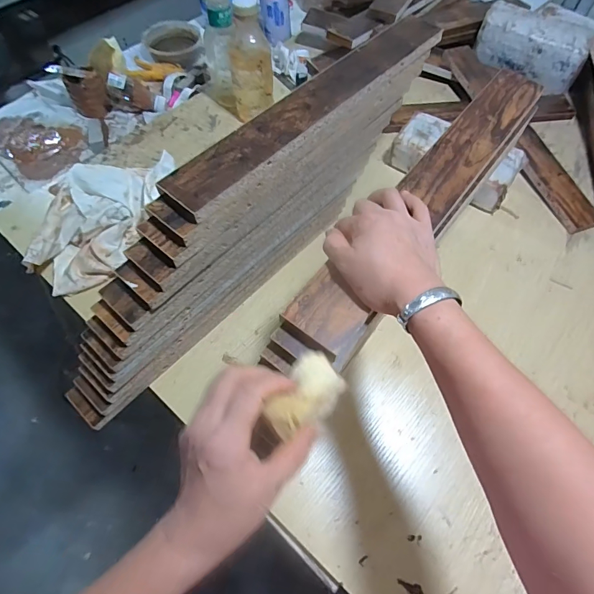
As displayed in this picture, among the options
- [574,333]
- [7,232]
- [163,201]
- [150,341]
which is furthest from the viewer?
[7,232]

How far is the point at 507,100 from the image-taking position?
477 millimetres

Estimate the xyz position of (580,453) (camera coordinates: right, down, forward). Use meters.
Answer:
(0.156, 0.087, 0.211)

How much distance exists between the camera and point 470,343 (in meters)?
0.260

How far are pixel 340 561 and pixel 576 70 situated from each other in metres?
0.967

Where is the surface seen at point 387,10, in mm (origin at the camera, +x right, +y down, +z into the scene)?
(188, -591, 805)

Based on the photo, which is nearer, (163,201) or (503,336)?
(163,201)

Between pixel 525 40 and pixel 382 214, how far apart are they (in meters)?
0.728

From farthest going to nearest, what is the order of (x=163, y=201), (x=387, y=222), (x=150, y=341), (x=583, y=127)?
(x=583, y=127) > (x=150, y=341) > (x=163, y=201) > (x=387, y=222)

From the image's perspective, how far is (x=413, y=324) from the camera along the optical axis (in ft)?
0.945

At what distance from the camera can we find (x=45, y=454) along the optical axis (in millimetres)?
1280

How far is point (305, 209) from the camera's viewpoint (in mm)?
550

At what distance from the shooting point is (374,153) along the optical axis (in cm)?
73.0

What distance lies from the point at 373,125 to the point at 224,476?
1.624 ft

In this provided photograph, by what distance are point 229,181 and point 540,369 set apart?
0.485m

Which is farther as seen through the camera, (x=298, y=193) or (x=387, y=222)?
(x=298, y=193)

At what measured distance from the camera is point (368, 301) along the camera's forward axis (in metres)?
0.322

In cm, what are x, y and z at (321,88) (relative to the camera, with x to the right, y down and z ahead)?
(3.0, -25.3, 47.4)

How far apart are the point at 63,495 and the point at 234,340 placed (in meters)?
1.056

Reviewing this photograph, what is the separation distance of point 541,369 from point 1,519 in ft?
5.013

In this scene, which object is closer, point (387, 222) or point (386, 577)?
point (387, 222)

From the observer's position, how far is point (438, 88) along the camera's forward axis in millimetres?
841

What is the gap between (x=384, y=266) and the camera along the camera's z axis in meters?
0.308
